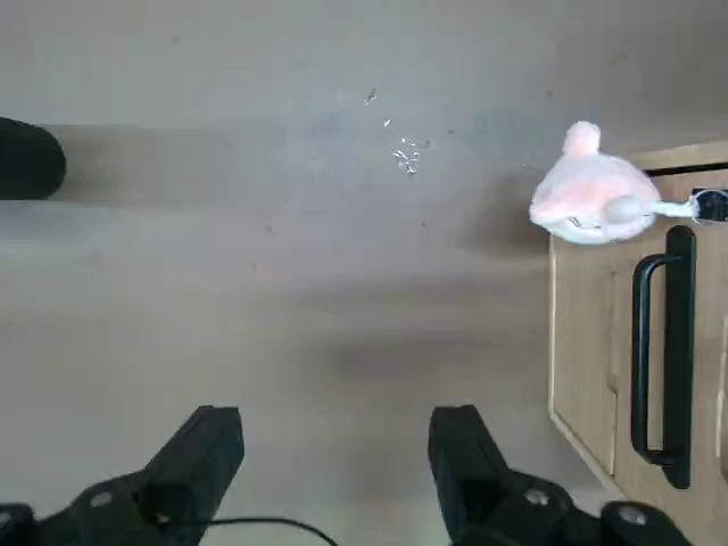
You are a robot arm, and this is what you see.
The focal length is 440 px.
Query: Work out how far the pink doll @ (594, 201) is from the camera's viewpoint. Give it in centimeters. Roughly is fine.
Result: 32 centimeters
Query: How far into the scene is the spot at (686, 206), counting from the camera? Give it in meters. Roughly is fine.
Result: 0.30 meters
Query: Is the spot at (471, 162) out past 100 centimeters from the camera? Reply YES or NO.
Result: NO
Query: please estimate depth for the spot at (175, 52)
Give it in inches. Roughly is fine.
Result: 21 inches
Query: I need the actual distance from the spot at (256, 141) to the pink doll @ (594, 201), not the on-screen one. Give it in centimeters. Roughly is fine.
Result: 40 centimeters
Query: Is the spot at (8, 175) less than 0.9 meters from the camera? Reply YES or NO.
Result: YES
